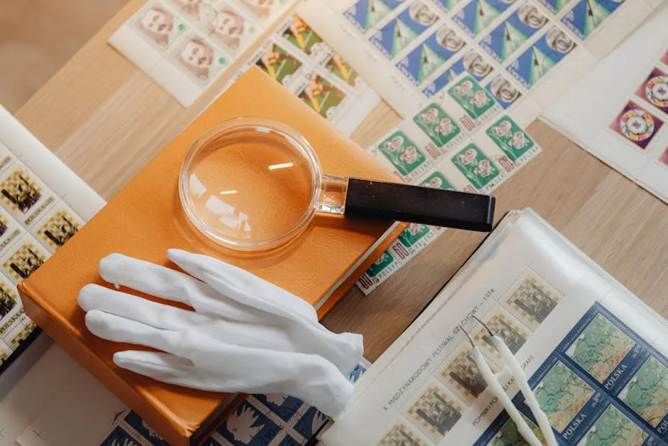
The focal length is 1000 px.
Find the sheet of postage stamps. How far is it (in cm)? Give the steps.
Position in the image: (450, 157)
Edge pixels: (357, 283), (506, 80)
Span in pixels = √((506 - 357)² + (283 - 80)²) = 252 px
Real span ≈ 20.5 cm
Depth = focal length × real span / span in pixels = 1000 × 20.5 / 252 = 81.3 cm
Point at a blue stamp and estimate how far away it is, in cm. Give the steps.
Position in the image: (541, 57)
Edge pixels: (515, 78), (567, 35)
Span in pixels = √((567 - 515)² + (78 - 35)²) = 67 px
Real span ≈ 5.6 cm
Depth = focal length × real span / span in pixels = 1000 × 5.6 / 67 = 83.6 cm
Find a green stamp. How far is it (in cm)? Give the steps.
Position in the image: (600, 348)
Edge pixels: (583, 368), (617, 328)
Span in pixels = √((617 - 583)² + (368 - 328)²) = 52 px
Real span ≈ 3.9 cm
Depth = focal length × real span / span in pixels = 1000 × 3.9 / 52 = 75.0 cm
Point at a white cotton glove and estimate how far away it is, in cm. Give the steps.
Position in the image: (219, 331)
Edge pixels: (83, 288), (349, 369)
Span in pixels = √((349 - 83)² + (369 - 288)²) = 278 px
Real span ≈ 19.2 cm
Depth = focal length × real span / span in pixels = 1000 × 19.2 / 278 = 69.1 cm
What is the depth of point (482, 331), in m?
0.751
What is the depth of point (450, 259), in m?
0.791
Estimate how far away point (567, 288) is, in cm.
75.2
